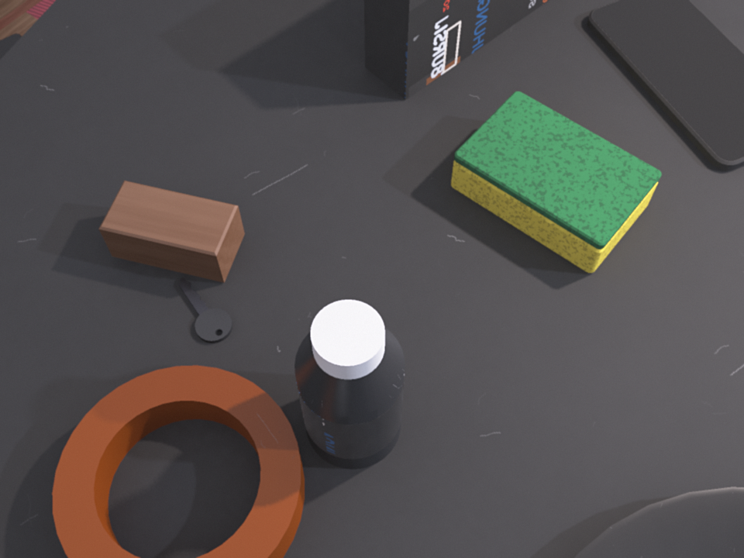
Of the sponge seen at (554, 180) and the bottle seen at (350, 385), the shallower in depth is the bottle.
Of the point at (105, 116) and the block seen at (173, 231), the shallower in depth is the block seen at (173, 231).
Of the point at (270, 445) and the point at (513, 97), the shallower in depth is the point at (270, 445).
